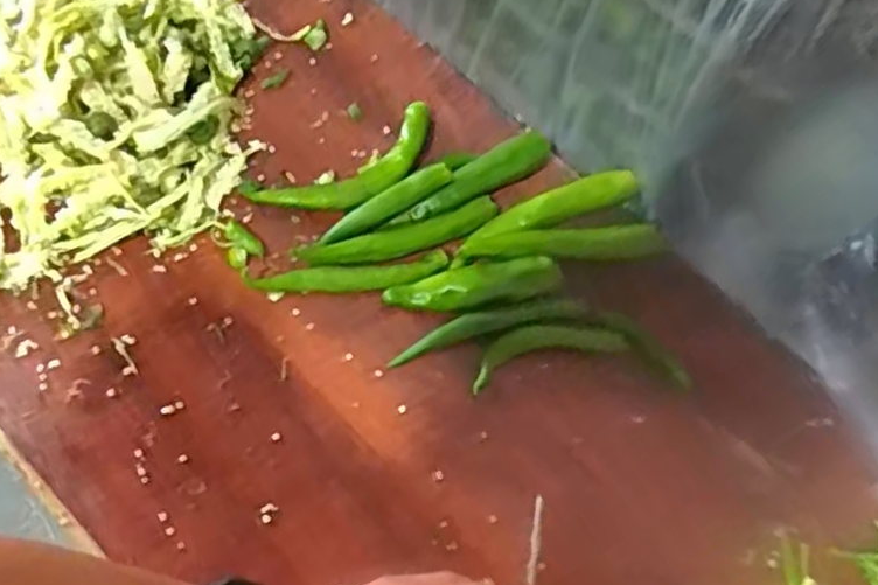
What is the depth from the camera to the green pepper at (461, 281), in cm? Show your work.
Opposite edges: (383, 302), (562, 271)
Real size across the view ≈ 11.6 cm
Apparent size = √((562 - 383)² + (302 - 271)²) = 182 px
Focal length ≈ 810 px
Distance from the camera = focal length × real size / apparent size = 810 × 11.6 / 182 = 51.6 cm
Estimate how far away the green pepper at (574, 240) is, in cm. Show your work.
Opposite edges: (459, 249), (663, 240)
Real size across the view ≈ 13.4 cm
Apparent size = √((663 - 459)² + (249 - 240)²) = 204 px
Distance from the camera = focal length × real size / apparent size = 810 × 13.4 / 204 = 53.2 cm
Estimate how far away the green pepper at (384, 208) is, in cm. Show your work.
Opposite edges: (321, 244), (449, 167)
Real size across the view ≈ 9.6 cm
Apparent size = √((449 - 321)² + (244 - 167)²) = 149 px
Distance from the camera = focal length × real size / apparent size = 810 × 9.6 / 149 = 52.2 cm
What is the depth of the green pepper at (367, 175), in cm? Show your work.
Opposite edges: (248, 200), (431, 112)
Real size across the view ≈ 13.6 cm
Apparent size = √((431 - 248)² + (200 - 112)²) = 203 px
Distance from the camera = focal length × real size / apparent size = 810 × 13.6 / 203 = 54.3 cm
